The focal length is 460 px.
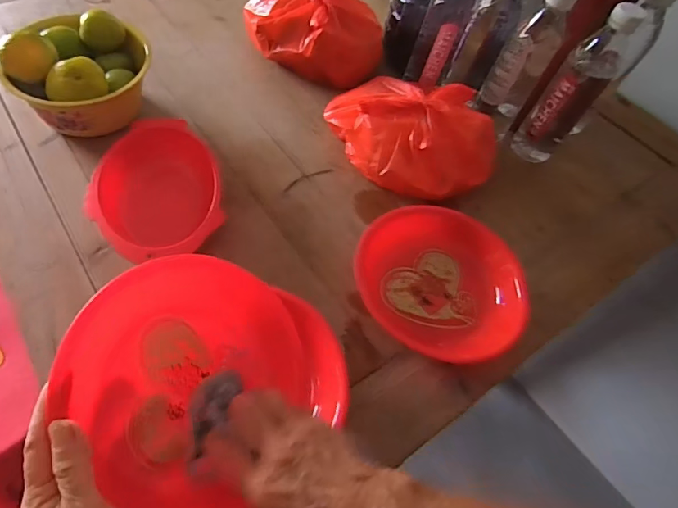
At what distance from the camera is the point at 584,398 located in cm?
131.1

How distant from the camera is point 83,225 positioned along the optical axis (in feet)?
1.708

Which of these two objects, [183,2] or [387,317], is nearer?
[387,317]

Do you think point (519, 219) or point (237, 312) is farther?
point (519, 219)

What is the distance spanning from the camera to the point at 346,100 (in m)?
0.659

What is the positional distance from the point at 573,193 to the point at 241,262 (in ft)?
1.552

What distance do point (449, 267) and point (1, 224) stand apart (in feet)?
1.754

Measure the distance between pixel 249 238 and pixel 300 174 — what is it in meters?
0.120

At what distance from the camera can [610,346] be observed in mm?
1193

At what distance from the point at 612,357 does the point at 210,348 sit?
1.111 meters

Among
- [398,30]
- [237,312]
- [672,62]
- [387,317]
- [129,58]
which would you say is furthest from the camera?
[672,62]

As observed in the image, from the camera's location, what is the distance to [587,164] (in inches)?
27.43

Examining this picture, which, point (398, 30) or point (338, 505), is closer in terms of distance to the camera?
point (338, 505)

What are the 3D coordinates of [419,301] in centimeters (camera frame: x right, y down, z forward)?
(8.9, 5.3, 55.5)

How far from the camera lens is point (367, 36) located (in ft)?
2.186

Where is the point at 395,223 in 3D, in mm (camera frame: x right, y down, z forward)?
(61, -37, 533)

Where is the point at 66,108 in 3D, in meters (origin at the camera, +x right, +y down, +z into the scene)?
(-0.337, -0.179, 0.522)

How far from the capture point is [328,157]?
642mm

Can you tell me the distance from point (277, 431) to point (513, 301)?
1.063 ft

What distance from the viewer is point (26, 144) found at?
56.0 cm

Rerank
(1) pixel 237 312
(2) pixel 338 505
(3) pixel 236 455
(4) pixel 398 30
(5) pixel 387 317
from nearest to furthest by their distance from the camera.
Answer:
(2) pixel 338 505, (3) pixel 236 455, (1) pixel 237 312, (5) pixel 387 317, (4) pixel 398 30

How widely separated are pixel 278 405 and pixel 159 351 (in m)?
0.102

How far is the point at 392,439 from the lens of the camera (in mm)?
483
